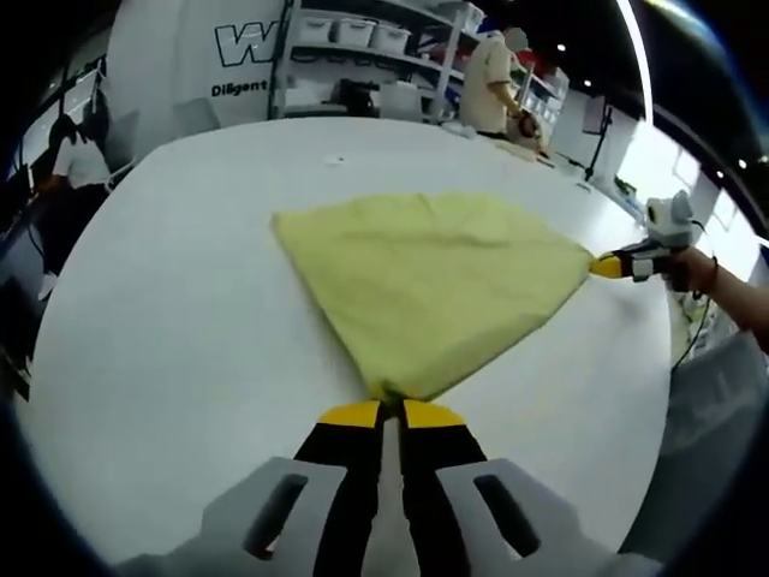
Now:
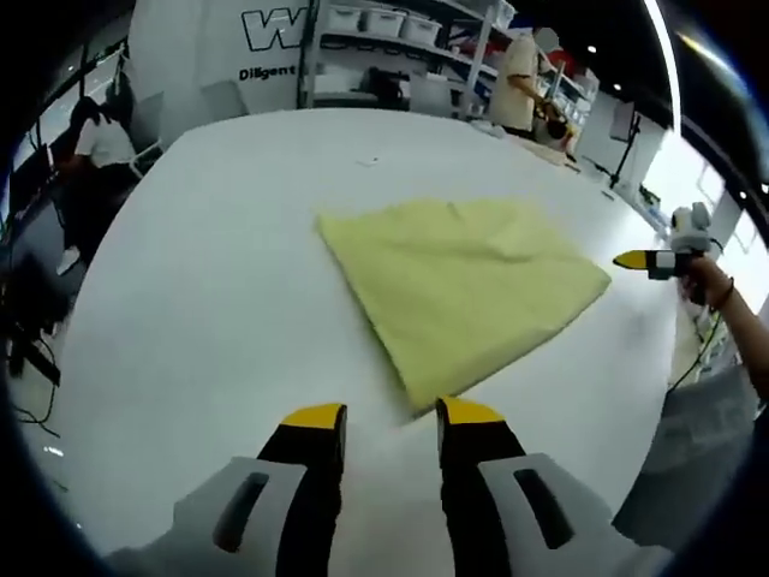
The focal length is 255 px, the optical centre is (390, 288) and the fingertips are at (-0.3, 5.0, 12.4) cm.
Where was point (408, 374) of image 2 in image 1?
[370, 371]
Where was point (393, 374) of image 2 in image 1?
[360, 375]
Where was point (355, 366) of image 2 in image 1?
[314, 368]
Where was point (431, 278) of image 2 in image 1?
[398, 270]
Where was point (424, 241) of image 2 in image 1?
[389, 233]
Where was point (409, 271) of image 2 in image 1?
[372, 265]
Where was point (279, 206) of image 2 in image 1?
[238, 208]
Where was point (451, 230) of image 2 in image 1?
[417, 222]
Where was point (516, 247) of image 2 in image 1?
[491, 235]
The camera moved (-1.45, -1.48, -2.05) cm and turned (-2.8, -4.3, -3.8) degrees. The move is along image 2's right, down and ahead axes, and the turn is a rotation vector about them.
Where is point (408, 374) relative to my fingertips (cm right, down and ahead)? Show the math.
Same point in image 1: (370, 371)
Lens distortion: too large to triangulate
Depth by eye: about 16.4 cm
Right of the camera: about 1.2 cm
Down from the camera: about 5.7 cm
From the fingertips = (right, down, depth) - fingertips = (1.2, 5.7, 16.4) - (-0.3, 5.0, 12.4) = (1.5, 0.7, 4.0) cm
Would closing now pinch that exact spot? no
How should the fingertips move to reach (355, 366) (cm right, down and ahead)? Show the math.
Same point in image 1: (314, 368)
Lens distortion: too large to triangulate
Depth by eye: about 16.5 cm
Right of the camera: about -2.4 cm
Down from the camera: about 5.2 cm
From the fingertips = (right, down, depth) - fingertips = (-2.4, 5.2, 16.5) - (-0.3, 5.0, 12.4) = (-2.1, 0.2, 4.1) cm
Would closing now pinch that exact spot? no
